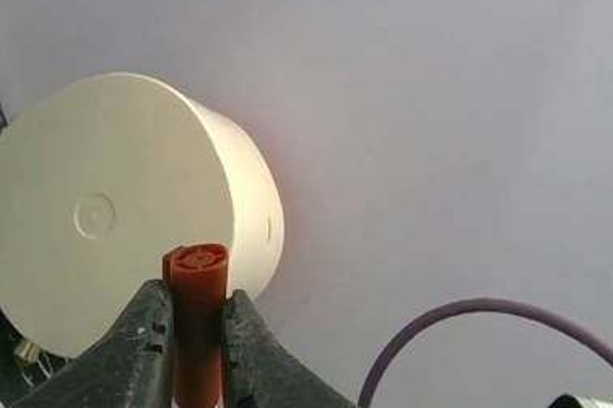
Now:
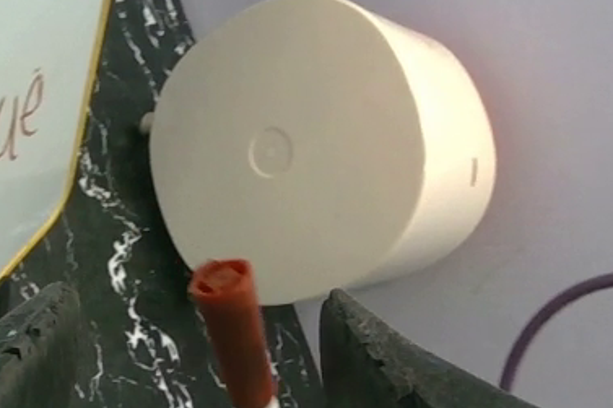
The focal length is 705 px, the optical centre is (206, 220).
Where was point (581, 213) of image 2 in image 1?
[352, 263]
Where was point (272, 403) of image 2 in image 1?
moved
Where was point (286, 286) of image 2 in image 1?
hidden
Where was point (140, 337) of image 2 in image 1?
out of view
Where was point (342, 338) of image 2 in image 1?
on the gripper
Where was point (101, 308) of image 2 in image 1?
out of view
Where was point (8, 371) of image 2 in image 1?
on the gripper
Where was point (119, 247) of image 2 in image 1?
out of view
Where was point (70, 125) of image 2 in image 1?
out of view
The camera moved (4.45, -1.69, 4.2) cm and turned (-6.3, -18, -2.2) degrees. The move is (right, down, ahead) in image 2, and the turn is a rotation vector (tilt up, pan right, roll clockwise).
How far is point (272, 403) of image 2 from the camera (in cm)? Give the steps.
Match in image 1: it moved, so can't triangulate
Depth by eye ~ 16.0 cm
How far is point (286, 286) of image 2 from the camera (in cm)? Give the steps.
Match in image 1: hidden, so can't triangulate
Depth by eye ~ 52.9 cm
